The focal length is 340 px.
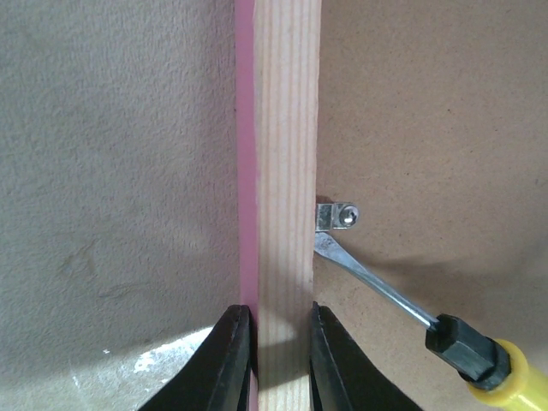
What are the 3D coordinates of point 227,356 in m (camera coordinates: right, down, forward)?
(-0.009, 0.029, 0.064)

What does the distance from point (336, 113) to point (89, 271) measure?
0.267 feet

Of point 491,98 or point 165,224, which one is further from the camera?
point 491,98

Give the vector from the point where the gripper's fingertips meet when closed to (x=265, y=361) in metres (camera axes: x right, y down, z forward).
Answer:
(-0.004, 0.005, -0.011)

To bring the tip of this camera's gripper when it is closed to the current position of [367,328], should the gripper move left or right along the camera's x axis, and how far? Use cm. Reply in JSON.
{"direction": "right", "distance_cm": 3.1}

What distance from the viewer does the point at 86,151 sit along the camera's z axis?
3.18 inches

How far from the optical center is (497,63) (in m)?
0.116

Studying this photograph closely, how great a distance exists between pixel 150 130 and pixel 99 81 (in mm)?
16

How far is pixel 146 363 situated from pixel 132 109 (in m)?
0.071

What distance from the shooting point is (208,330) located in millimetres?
101

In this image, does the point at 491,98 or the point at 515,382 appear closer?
the point at 515,382

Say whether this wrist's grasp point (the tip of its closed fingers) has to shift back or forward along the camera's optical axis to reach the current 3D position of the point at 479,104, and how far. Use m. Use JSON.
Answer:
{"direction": "forward", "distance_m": 0.021}

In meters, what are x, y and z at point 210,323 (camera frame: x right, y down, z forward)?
(-0.020, 0.035, 0.101)

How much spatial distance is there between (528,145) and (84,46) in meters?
0.153

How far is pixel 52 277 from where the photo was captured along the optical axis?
8.4cm

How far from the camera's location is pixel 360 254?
11.3 centimetres

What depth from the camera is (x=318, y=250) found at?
0.100 meters

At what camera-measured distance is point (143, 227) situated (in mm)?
89

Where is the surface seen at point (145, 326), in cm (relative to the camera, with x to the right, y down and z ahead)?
(-3.7, 3.4, 9.4)

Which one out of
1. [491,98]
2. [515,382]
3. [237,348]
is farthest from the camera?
[491,98]

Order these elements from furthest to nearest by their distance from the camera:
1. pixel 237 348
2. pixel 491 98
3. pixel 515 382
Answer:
1. pixel 491 98
2. pixel 515 382
3. pixel 237 348

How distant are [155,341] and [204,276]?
0.077 ft

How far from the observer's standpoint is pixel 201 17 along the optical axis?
0.272 feet

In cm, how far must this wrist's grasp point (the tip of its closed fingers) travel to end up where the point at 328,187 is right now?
4.3

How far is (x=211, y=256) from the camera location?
97 mm

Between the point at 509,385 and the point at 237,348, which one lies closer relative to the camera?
the point at 237,348

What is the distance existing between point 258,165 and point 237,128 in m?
0.017
